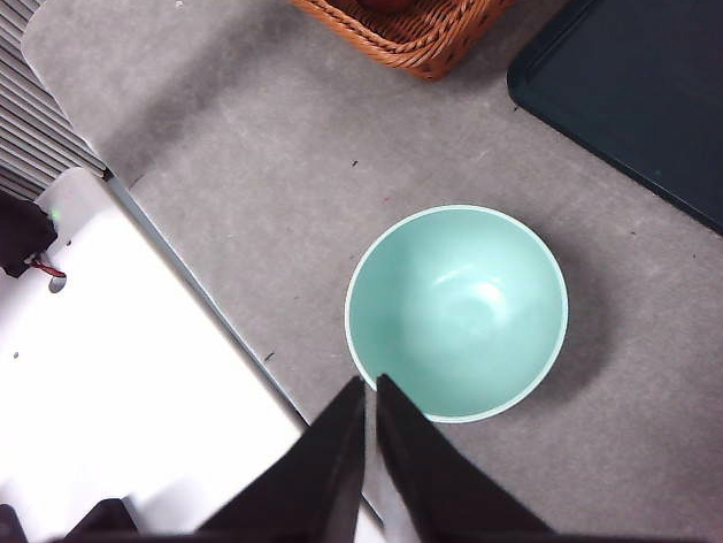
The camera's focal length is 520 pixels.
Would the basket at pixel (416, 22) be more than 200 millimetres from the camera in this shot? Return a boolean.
True
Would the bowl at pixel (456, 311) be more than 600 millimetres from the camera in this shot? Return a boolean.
False
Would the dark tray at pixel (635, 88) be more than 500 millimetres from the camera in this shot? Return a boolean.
False
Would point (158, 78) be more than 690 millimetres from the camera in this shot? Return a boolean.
False
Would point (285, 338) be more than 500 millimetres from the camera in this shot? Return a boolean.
False
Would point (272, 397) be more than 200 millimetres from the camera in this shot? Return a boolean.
True
